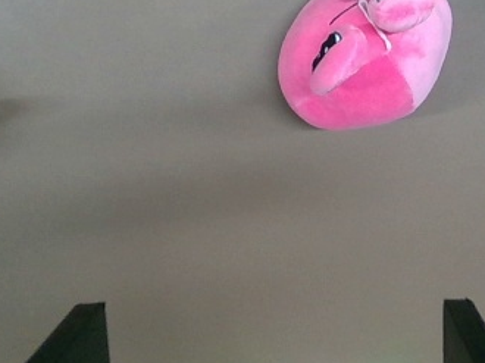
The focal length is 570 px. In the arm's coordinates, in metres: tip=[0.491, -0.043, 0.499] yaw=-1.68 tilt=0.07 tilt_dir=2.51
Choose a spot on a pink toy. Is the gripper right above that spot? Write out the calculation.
Pink toy: at (363, 49)
Spot straight below the gripper: (313, 92)
Error right in the image ≈ 0.044 m
Error up in the image ≈ 0.046 m
Image right, in the arm's axes = (cos(yaw), sin(yaw)) = (cos(-1.68), sin(-1.68)) = (-0.109, -0.994)
Image up, in the arm's axes = (-sin(yaw), cos(yaw)) = (0.994, -0.109)
Move = error right × image right + error up × image up = 0.044 × (-0.109, -0.994) + 0.046 × (0.994, -0.109) = (0.041, -0.049) m
New position = tip + move = (0.491, -0.043) + (0.041, -0.049) = (0.532, -0.092) m
Length of the move = √(0.041² + (-0.049)²) = 0.064 m
Lined up (within 0.02 m)? 0.064 ≥ 0.02, so no
